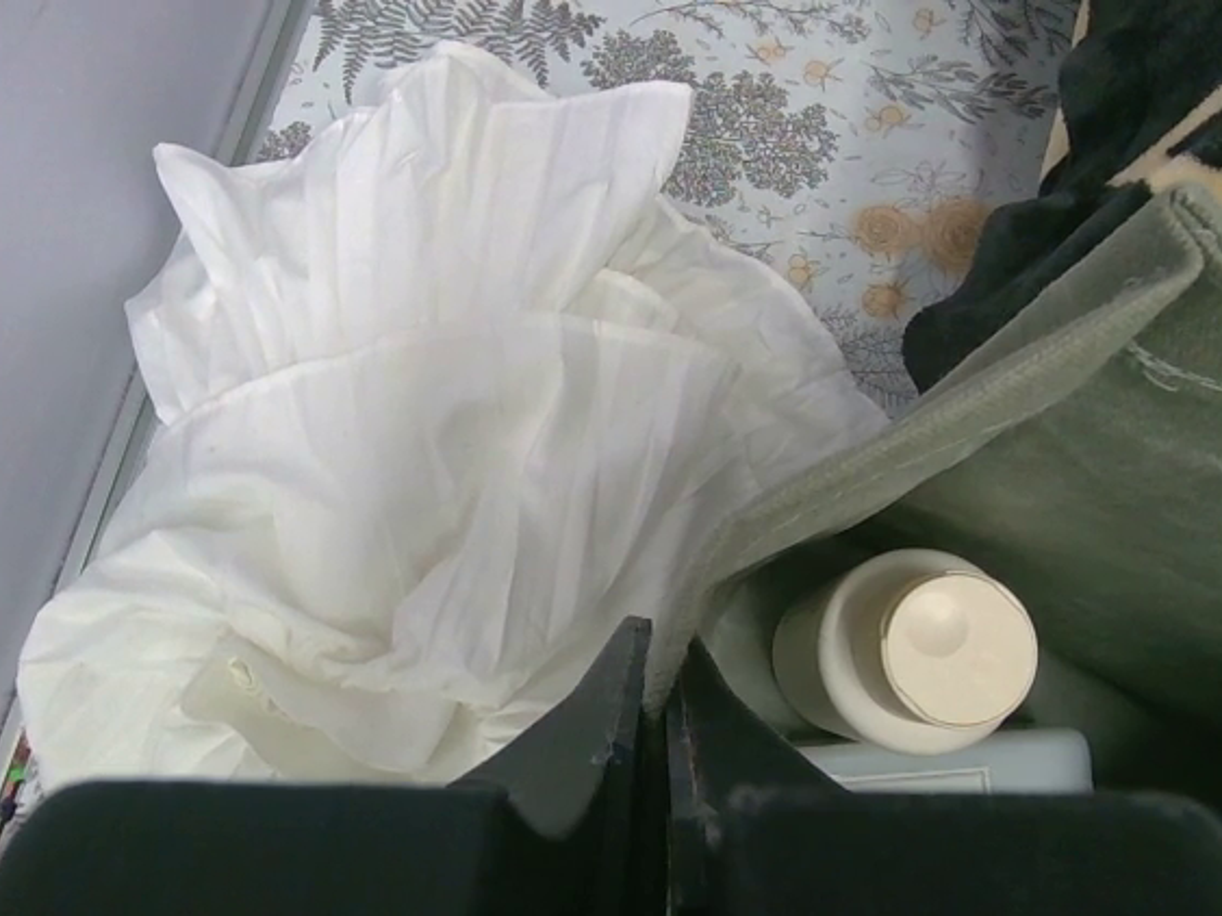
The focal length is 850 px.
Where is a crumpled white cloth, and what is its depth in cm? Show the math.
Pixel: (404, 435)
Edge pixels: (31, 628), (697, 228)
Size in the image = √((697 − 31)² + (628 − 228)²) = 777 px
Real size ≈ 34.6 cm
Depth = focal length × real size / size in the image = 850 × 34.6 / 777 = 37.9 cm
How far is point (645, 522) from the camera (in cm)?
35.6
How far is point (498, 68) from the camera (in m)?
0.419
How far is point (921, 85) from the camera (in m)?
0.451
